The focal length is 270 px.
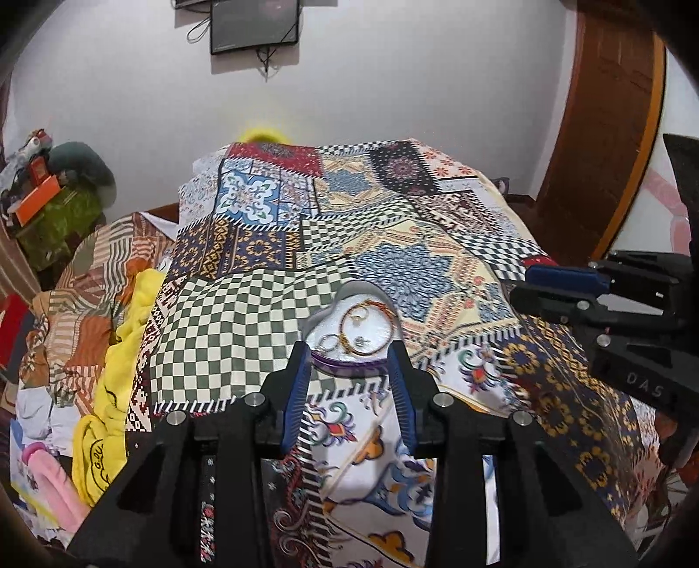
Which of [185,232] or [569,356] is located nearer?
[569,356]

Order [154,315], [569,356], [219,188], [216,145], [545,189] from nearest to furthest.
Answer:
[569,356]
[154,315]
[219,188]
[216,145]
[545,189]

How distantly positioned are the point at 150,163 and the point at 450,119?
1.714 metres

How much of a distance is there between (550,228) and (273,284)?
7.069 feet

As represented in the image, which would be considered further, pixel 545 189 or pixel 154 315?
pixel 545 189

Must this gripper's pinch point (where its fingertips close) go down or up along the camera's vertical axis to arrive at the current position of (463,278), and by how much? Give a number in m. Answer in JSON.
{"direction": "up", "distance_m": 0.038}

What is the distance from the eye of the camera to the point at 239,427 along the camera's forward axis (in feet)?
0.211

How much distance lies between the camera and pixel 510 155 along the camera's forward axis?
1.566m

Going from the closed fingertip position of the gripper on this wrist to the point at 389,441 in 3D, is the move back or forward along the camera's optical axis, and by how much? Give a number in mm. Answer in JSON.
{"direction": "forward", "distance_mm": 68}

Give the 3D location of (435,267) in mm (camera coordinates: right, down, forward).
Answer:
(112, -18, 339)

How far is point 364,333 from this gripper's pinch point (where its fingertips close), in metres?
0.131

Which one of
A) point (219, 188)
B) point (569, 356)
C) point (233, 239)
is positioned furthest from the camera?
point (219, 188)

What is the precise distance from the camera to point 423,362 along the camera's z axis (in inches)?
9.69

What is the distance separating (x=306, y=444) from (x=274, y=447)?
6.56 inches

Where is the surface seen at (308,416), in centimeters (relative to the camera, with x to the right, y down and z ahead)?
(-3.9, 12.5, 22.4)

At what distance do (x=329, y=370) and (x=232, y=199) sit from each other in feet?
1.168

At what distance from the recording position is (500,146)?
4.915ft

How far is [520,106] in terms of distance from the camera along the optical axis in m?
1.268

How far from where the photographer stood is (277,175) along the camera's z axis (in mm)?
534

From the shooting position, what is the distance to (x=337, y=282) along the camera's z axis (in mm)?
327

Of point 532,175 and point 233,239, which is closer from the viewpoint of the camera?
point 233,239

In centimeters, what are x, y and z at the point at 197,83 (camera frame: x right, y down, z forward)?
(-71.5, -92.8, 84.8)

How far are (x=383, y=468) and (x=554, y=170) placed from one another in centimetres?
228.2

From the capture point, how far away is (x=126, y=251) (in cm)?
63.2

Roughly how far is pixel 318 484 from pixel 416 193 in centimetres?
61.9

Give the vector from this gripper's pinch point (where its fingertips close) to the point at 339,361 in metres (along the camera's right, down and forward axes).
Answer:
(-0.009, 0.037, 0.105)

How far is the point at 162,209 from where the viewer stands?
68.6cm
